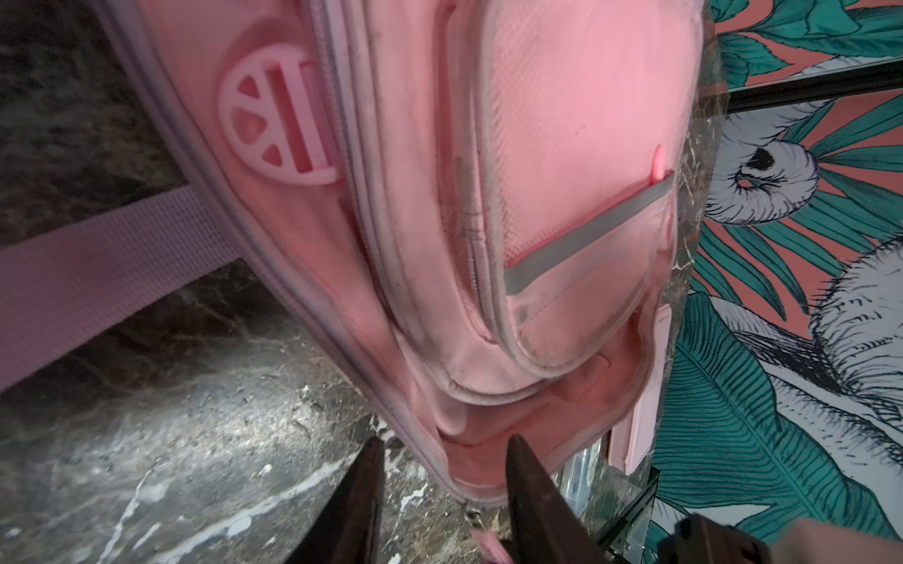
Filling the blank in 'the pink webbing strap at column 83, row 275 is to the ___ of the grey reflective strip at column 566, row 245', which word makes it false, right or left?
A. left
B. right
B.
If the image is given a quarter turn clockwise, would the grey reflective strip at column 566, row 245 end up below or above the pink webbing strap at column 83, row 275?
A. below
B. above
A.
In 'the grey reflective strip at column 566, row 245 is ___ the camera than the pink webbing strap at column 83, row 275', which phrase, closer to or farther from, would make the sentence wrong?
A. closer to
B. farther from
A.
